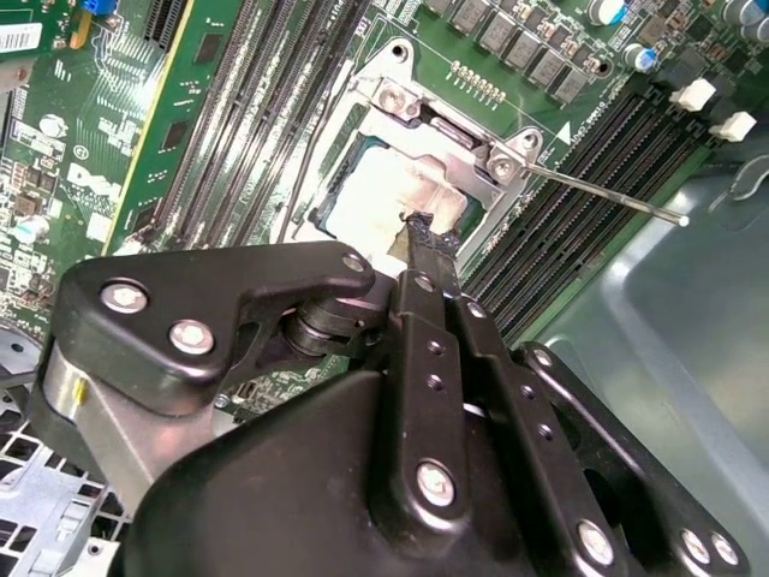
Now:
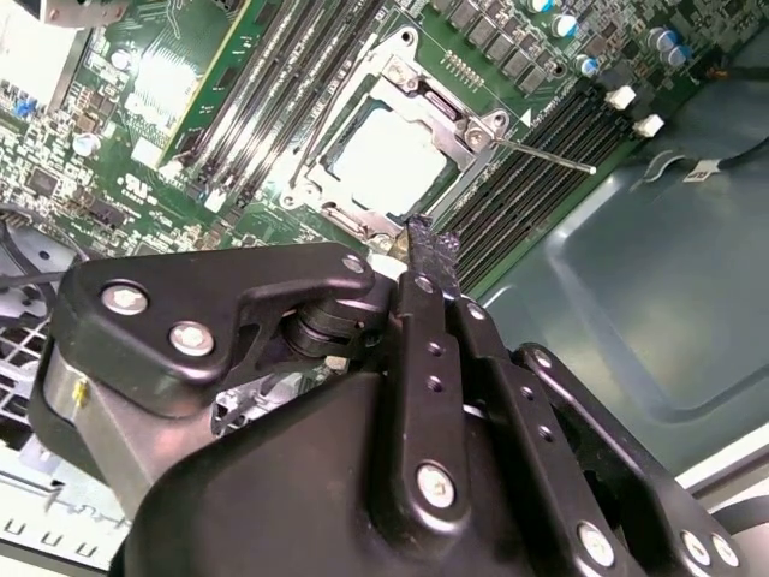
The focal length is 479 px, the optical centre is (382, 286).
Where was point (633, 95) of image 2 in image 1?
[712, 91]
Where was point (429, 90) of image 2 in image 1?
[435, 116]
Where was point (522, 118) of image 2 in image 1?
[559, 134]
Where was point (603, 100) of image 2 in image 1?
[669, 101]
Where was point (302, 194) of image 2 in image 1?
hidden
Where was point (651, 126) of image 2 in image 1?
[739, 128]
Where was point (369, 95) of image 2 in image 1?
[359, 131]
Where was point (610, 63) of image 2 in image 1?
[673, 49]
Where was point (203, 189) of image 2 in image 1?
hidden
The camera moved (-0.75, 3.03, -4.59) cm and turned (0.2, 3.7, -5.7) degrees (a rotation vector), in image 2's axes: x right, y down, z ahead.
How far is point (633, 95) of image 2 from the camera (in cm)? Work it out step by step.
Same point in image 1: (712, 91)
Lens distortion: small
Corrected for the turn = (712, 91) rotated by (-0.2, -3.7, 5.7) degrees = (684, 132)
Shift in x = 684 - 633 = 51 px
Pixels from centre = 684 - 382 = 302 px
Depth = (focal length * move right - pixels from centre * move ahead) / shift = (479 * (-0.75) - 302 * (-4.59)) / 51 = (-359.25 - (-1386.18)) / 51 = 1026.93 / 51 = 20.1 cm
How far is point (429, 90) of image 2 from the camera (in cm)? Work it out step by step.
Same point in image 1: (435, 116)
Lens distortion: small
Corrected for the turn = (435, 116) rotated by (-0.2, -3.7, 5.7) degrees = (420, 123)
Shift in y = 123 - 90 = 33 px
Pixels from centre = 123 - 286 = -163 px
Depth = (focal length * move down - pixels from centre * move ahead) / shift = (479 * 3.03 - (-163) * (-4.59)) / 33 = (1451.37 - 748.17) / 33 = 703.2 / 33 = 21.3 cm
